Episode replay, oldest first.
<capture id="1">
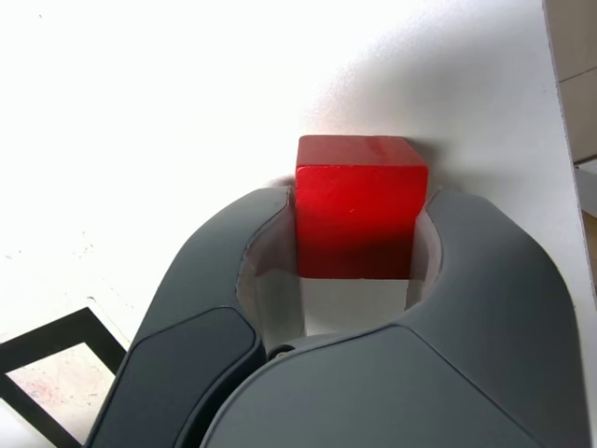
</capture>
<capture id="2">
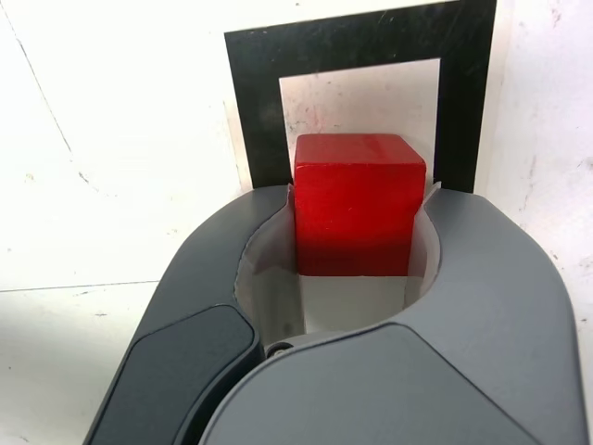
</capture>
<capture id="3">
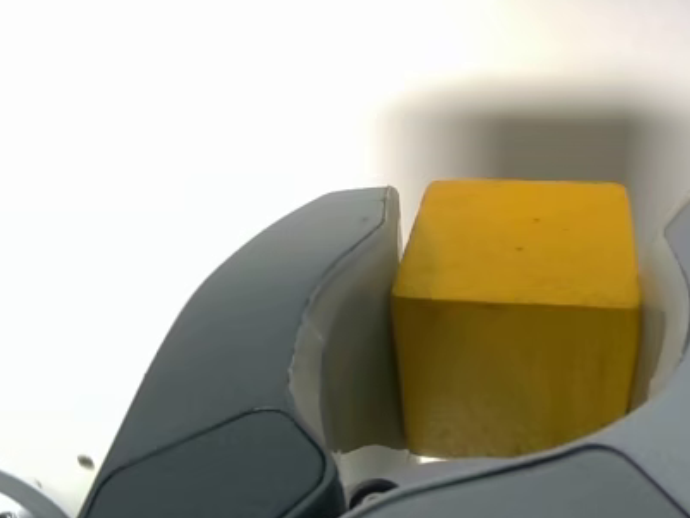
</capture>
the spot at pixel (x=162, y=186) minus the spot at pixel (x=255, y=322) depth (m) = 0.155
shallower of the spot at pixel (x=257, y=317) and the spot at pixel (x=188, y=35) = spot at pixel (x=257, y=317)
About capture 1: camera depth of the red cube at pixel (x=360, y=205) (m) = 0.109
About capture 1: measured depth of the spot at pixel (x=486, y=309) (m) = 0.067
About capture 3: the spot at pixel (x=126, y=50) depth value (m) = 0.219
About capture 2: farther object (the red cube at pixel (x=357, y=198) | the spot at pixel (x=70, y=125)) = spot at pixel (x=70, y=125)
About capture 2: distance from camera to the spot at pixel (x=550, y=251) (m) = 0.173
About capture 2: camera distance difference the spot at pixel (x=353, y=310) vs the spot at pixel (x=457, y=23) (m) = 0.060
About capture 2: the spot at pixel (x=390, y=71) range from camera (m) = 0.138
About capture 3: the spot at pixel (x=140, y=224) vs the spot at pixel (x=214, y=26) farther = spot at pixel (x=140, y=224)
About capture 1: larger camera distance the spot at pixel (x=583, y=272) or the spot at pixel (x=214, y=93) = spot at pixel (x=583, y=272)
